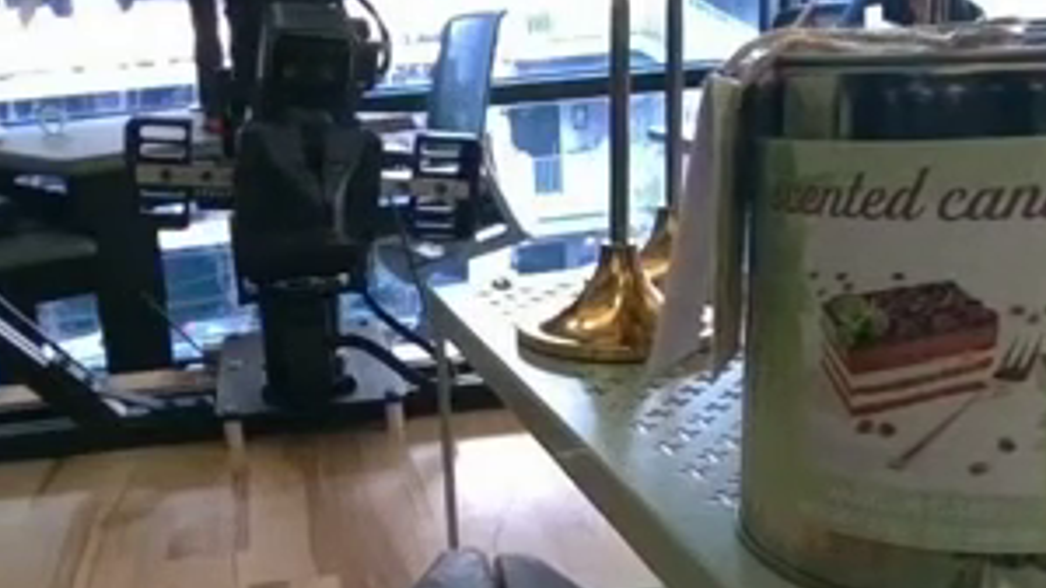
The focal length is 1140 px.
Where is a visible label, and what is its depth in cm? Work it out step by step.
Position in the image: (974, 260)
Opposite edges: (968, 551), (978, 142)
Span in the image = √((978 - 968)² + (551 - 142)²) = 409 px
Actual span ≈ 6.5 cm
Depth = focal length · actual span / span in the image = 1140 · 6.5 / 409 = 18.1 cm
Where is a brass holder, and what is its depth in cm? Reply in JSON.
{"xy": [599, 330], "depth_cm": 36.0}
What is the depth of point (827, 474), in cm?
19.2
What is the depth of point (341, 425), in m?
0.771
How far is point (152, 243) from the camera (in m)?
1.251
